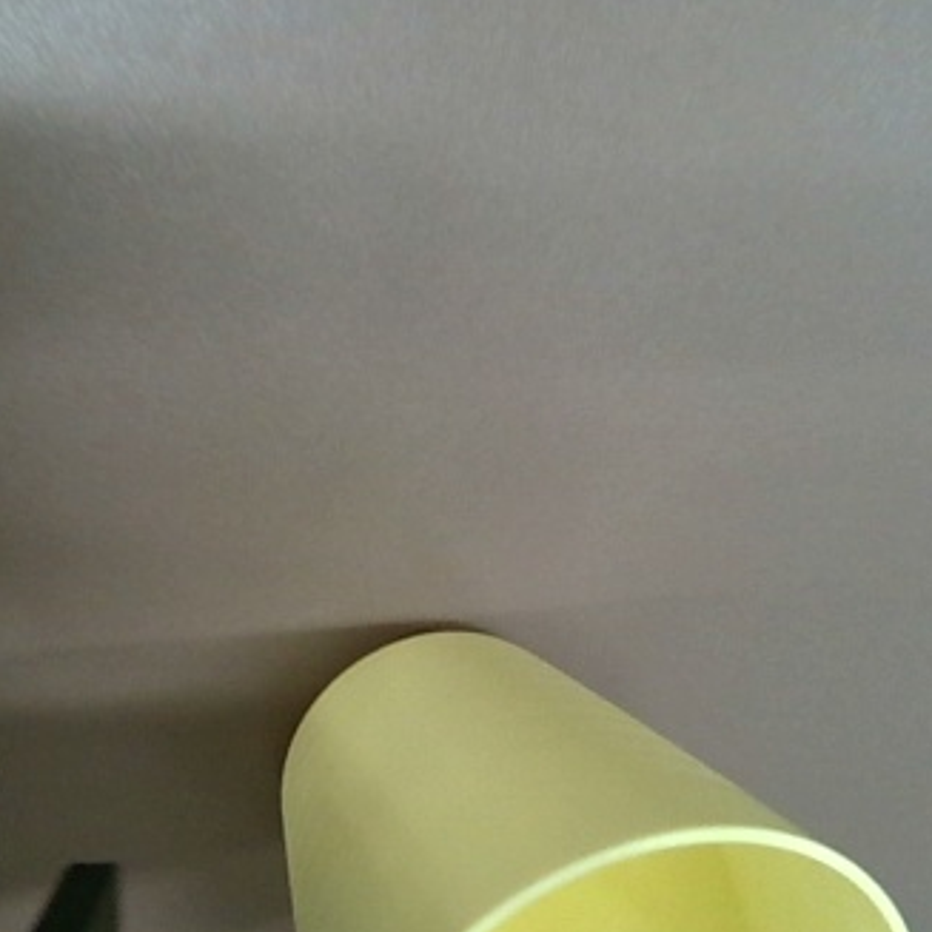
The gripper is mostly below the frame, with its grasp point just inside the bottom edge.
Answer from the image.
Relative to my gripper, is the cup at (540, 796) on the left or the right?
right
